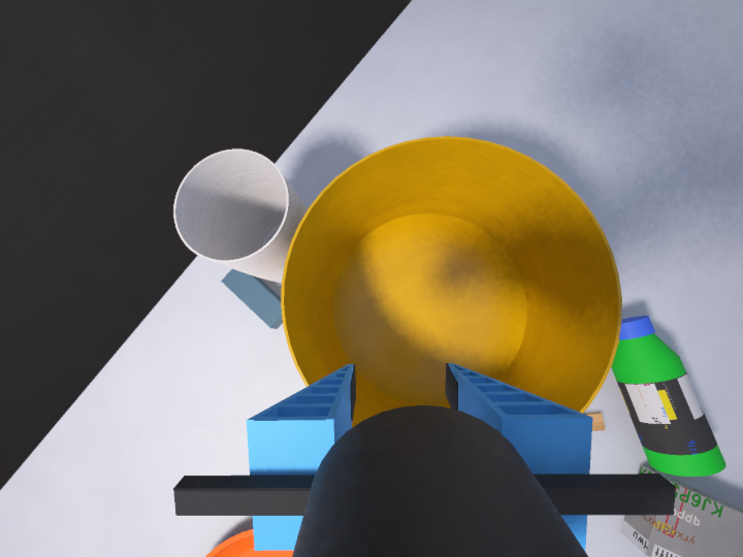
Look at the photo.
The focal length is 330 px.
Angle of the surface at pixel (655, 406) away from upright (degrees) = 48
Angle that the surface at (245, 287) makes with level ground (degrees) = 0
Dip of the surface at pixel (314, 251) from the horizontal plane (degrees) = 87
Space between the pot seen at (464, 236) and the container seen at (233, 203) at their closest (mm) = 7
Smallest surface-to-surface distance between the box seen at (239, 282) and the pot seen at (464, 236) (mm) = 37
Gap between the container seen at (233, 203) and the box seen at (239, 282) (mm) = 7
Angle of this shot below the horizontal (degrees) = 80
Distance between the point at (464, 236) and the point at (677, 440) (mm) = 222
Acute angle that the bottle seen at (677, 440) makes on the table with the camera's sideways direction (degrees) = 75
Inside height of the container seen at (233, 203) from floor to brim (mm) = 124
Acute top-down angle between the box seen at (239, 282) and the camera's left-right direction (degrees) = 41
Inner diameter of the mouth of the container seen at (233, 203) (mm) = 74
